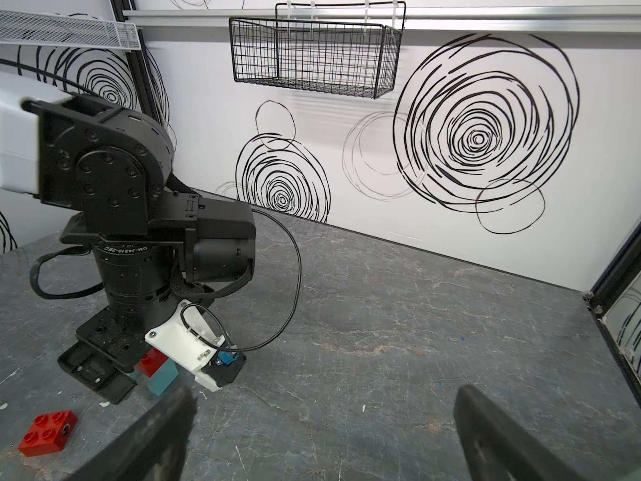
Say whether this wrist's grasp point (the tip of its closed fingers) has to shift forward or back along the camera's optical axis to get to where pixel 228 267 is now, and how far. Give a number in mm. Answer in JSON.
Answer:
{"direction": "forward", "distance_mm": 143}

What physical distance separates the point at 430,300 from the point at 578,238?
0.328 m

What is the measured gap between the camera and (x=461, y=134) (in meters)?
0.541

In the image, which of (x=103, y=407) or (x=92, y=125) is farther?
(x=103, y=407)

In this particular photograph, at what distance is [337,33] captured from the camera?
0.526 m

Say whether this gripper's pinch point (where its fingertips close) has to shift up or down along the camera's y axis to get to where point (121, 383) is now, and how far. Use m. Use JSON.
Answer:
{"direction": "down", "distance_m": 0.077}

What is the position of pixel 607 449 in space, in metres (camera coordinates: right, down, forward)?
(0.340, 0.230, 0.309)

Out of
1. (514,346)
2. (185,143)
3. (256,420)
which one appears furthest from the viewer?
(185,143)

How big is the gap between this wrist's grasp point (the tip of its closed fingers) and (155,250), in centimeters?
18.6

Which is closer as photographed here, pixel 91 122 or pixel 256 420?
pixel 91 122

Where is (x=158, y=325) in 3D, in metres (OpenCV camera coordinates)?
(-0.155, 0.076, 0.262)

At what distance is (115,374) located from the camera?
0.859 ft

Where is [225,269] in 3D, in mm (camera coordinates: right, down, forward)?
(-83, 24, 238)

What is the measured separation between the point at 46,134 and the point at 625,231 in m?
0.801

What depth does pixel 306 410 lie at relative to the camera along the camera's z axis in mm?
338

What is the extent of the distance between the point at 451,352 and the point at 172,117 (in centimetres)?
94.2

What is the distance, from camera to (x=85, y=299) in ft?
1.563

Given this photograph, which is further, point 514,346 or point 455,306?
point 455,306

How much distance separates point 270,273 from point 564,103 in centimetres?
60.7

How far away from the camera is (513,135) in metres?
0.507

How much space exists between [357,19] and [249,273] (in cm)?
51.5

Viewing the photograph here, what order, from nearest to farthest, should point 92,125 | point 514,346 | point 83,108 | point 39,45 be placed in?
point 92,125 < point 83,108 < point 514,346 < point 39,45

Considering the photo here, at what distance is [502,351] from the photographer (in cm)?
41.5

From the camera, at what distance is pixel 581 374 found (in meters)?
0.385

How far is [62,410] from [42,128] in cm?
34.2

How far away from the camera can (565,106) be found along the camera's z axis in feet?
1.505

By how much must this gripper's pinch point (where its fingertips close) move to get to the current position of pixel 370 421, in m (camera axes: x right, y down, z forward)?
(0.059, 0.157, 0.235)
